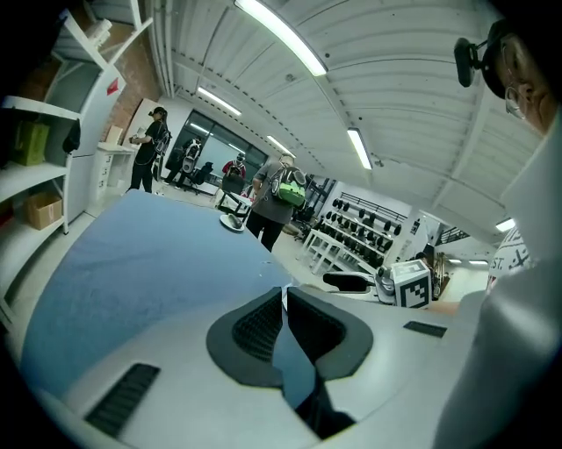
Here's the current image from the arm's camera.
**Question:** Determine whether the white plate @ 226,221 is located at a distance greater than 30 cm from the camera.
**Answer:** yes

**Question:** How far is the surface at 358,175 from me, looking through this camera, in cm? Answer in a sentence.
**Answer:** From the viewpoint of this photo, the surface at 358,175 is 371.9 cm away.

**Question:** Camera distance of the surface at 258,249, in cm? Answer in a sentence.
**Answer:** The depth of the surface at 258,249 is 54.3 cm.

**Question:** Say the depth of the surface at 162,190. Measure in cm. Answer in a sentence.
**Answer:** From the lens, the surface at 162,190 is about 254.6 cm away.

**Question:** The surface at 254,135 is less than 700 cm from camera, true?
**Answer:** yes

